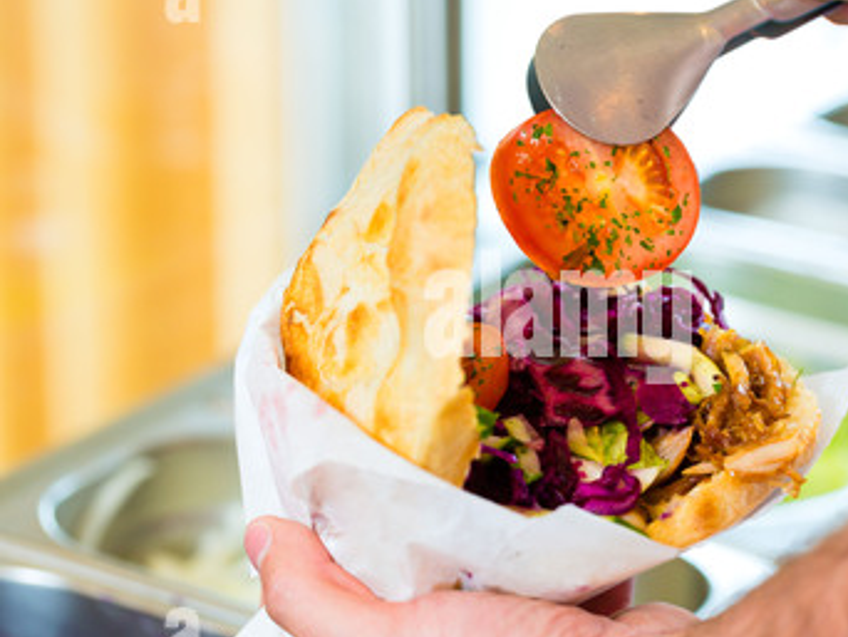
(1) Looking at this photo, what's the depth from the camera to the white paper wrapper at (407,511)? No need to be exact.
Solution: about 680 mm
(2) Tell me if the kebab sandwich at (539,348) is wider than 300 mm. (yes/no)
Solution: no
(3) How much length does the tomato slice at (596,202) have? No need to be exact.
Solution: about 66 mm
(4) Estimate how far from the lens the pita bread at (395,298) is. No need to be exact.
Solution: about 686 mm
